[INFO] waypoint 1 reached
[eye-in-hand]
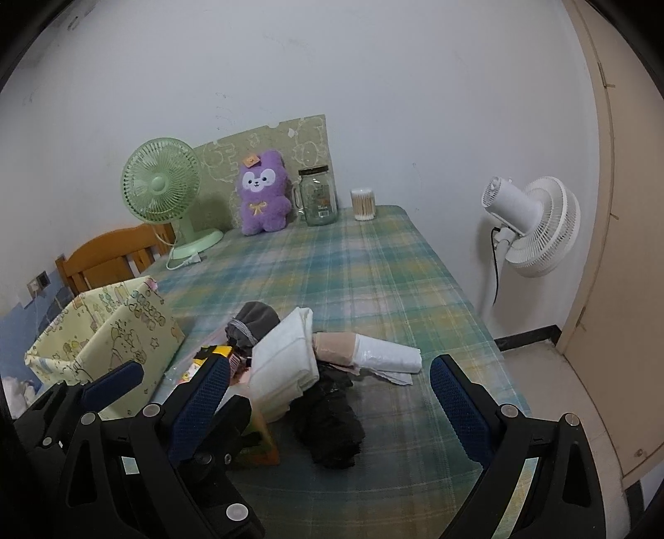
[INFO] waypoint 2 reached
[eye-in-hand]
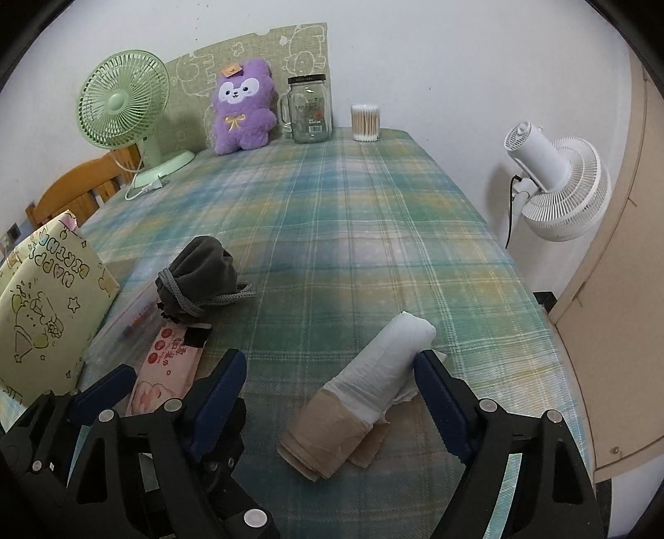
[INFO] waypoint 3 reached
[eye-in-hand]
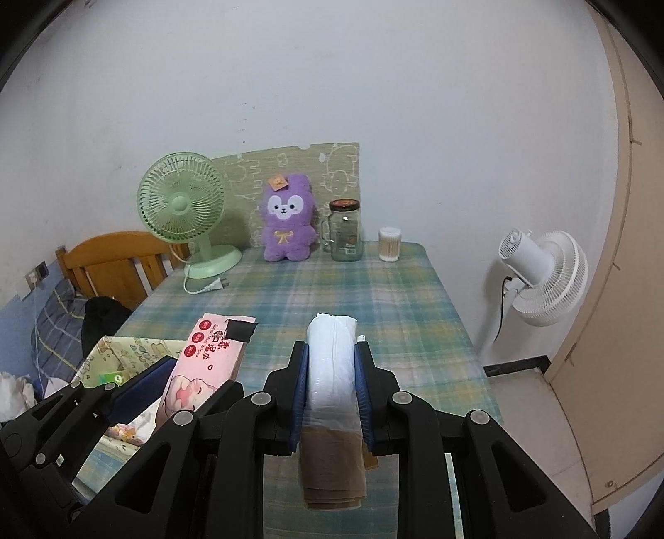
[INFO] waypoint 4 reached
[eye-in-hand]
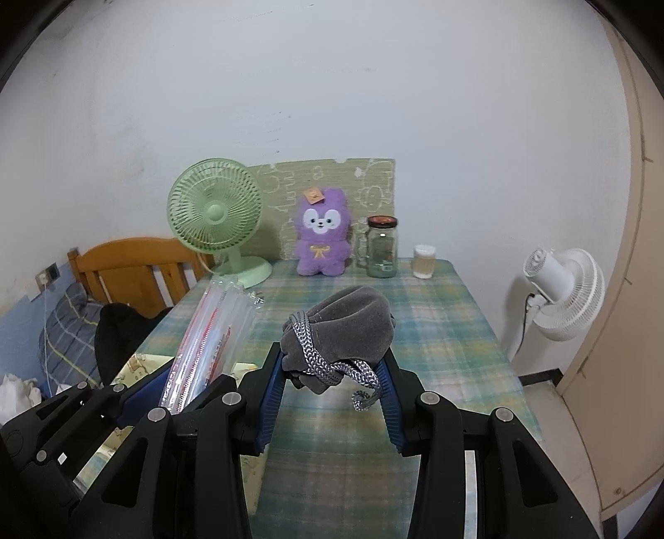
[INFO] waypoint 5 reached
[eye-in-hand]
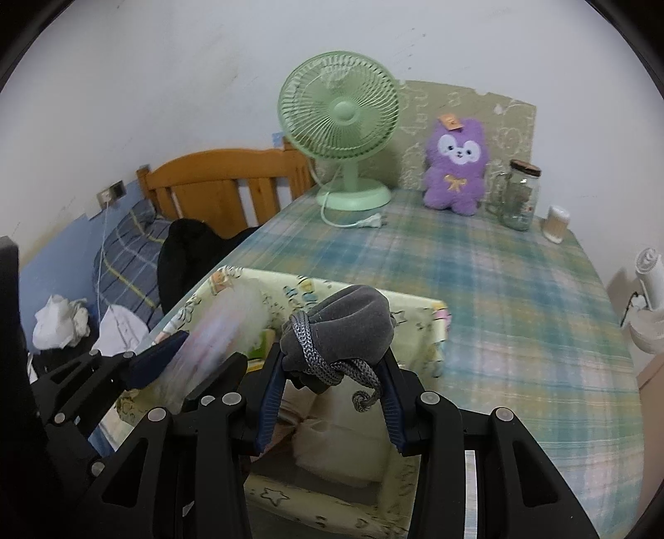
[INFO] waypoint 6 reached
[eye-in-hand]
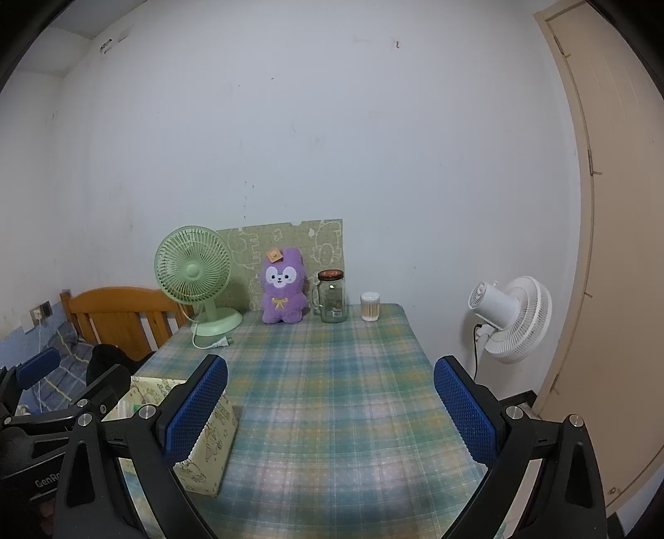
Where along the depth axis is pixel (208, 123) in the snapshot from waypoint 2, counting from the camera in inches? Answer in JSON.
{"answer_in": 19.4}
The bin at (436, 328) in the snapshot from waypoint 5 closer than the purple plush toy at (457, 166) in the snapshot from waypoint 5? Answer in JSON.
{"answer": true}
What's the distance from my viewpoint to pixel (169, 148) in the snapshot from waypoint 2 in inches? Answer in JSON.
{"answer_in": 20.6}
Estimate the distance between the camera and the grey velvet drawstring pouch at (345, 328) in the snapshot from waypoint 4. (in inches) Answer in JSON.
{"answer_in": 4.0}
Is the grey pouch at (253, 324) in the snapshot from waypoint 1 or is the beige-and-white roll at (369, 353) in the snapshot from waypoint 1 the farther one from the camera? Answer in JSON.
{"answer": "grey pouch"}
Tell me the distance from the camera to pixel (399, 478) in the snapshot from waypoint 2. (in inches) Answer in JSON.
{"answer_in": 3.5}
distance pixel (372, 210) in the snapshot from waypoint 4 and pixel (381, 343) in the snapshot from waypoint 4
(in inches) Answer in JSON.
{"answer_in": 24.1}
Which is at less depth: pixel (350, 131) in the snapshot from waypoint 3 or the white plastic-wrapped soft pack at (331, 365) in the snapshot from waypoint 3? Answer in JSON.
{"answer": "white plastic-wrapped soft pack at (331, 365) in the snapshot from waypoint 3"}
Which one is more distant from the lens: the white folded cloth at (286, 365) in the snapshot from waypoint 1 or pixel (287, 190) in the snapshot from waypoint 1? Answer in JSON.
{"answer": "pixel (287, 190) in the snapshot from waypoint 1"}
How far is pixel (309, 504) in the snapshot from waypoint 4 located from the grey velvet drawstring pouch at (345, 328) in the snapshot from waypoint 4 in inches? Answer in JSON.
{"answer_in": 9.4}
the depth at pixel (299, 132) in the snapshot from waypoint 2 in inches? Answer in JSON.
{"answer_in": 16.7}
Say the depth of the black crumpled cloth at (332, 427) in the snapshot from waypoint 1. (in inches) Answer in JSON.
{"answer_in": 6.0}
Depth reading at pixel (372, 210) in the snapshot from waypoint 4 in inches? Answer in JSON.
{"answer_in": 26.0}
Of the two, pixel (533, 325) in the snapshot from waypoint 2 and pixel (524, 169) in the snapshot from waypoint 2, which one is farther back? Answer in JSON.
{"answer": "pixel (524, 169) in the snapshot from waypoint 2"}
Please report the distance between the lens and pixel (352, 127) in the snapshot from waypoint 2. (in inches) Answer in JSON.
{"answer_in": 17.0}
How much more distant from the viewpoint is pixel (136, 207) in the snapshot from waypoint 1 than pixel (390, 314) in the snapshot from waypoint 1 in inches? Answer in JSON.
{"answer_in": 7.4}
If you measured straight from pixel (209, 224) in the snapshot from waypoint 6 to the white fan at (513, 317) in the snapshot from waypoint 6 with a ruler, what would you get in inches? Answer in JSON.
{"answer_in": 39.4}
